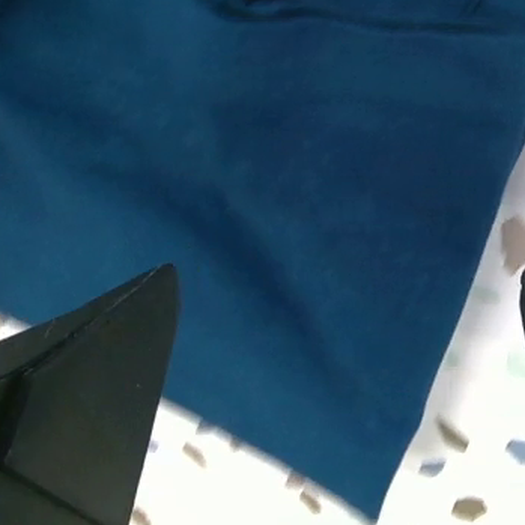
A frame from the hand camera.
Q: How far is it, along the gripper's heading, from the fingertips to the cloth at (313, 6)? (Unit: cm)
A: 8.1 cm
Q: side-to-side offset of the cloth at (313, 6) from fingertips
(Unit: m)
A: left by 0.011 m
